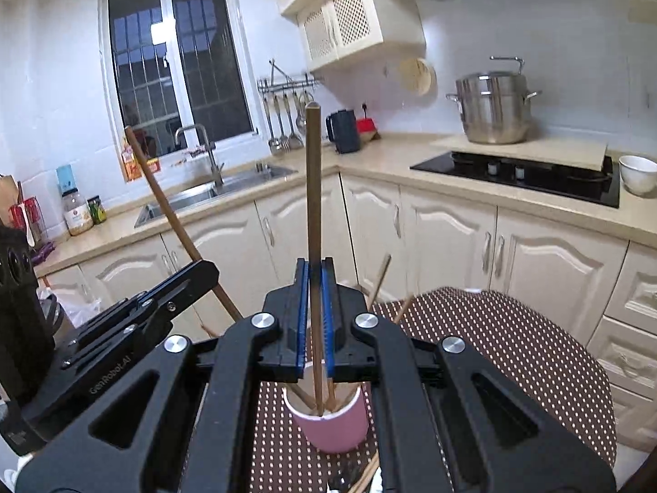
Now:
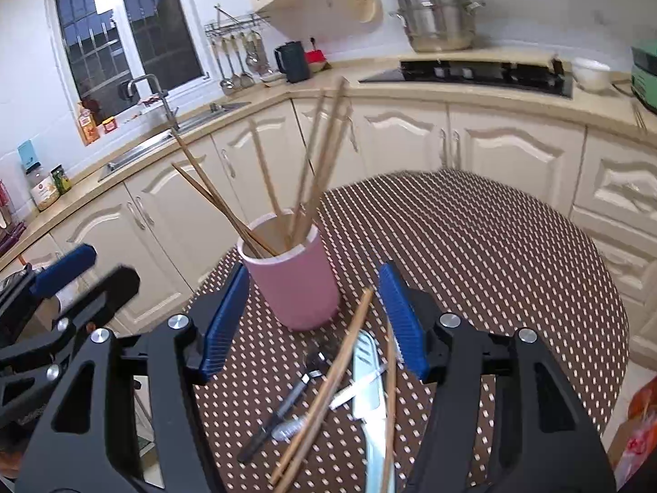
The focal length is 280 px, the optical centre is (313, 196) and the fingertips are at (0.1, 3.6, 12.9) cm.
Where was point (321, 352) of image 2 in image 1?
[343, 477]
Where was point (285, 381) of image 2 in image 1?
out of view
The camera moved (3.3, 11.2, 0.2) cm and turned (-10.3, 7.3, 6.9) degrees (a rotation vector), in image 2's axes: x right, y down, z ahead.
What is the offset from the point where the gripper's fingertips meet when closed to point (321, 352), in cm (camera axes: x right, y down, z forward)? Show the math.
Match in image 1: (343, 477)
Lens distortion: too large to triangulate
Depth ≈ 24.6 cm
Right of the camera ≈ 0.8 cm
Down from the camera ≈ 15.5 cm
Offset = (right, down, depth) - fingertips = (0.8, 15.5, 24.6) - (0.1, 3.6, 12.9) = (0.7, 11.9, 11.7) cm
Between the fingers? no
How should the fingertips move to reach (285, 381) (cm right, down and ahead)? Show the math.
Match in image 1: out of view, so can't triangulate
Depth ≈ 22.7 cm
Right of the camera ≈ -2.7 cm
Down from the camera ≈ 17.9 cm
Offset = (right, down, depth) - fingertips = (-2.7, 17.9, 22.7) - (0.1, 3.6, 12.9) = (-2.8, 14.3, 9.8) cm
Between the fingers? no
